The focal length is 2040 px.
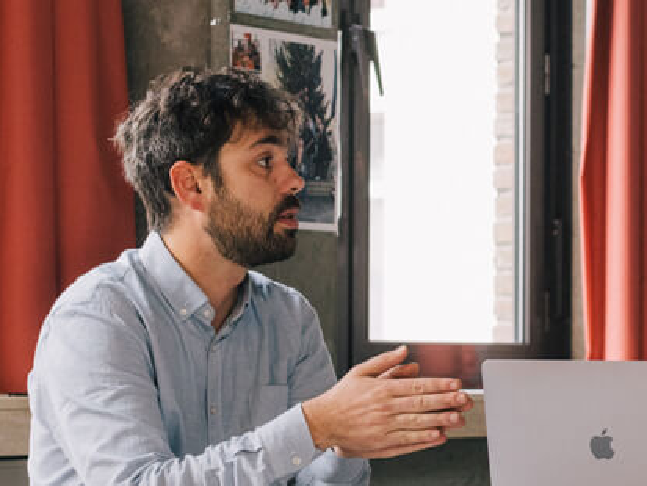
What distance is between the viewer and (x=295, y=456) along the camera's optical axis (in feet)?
7.87

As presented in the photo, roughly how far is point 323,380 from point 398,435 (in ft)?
1.63

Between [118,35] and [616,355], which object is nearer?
[118,35]

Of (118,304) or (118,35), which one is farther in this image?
(118,35)

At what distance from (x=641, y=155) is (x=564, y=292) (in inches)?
16.2

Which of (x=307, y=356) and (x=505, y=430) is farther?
(x=307, y=356)

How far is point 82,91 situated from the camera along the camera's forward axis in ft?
10.6

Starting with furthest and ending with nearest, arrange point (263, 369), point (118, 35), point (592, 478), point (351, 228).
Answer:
1. point (351, 228)
2. point (118, 35)
3. point (263, 369)
4. point (592, 478)

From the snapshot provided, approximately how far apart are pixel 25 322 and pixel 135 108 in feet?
1.31

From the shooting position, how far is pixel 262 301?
2.83 metres

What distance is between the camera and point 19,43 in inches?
124

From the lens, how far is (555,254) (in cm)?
465

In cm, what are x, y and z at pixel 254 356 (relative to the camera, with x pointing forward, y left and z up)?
(278, 9, -15)

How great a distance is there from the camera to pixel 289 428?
7.86ft

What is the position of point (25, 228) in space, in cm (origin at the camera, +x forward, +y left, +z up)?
(313, 44, 2)

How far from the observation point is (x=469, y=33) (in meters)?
4.54

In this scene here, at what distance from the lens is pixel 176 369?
2.66m

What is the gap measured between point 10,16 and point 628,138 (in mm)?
1650

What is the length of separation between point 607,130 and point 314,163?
2.98ft

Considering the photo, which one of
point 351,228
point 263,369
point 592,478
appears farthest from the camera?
point 351,228

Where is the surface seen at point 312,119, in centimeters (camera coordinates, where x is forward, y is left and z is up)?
(381, 2, 23)

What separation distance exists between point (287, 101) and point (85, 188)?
45 cm

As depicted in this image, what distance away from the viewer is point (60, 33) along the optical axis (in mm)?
3265
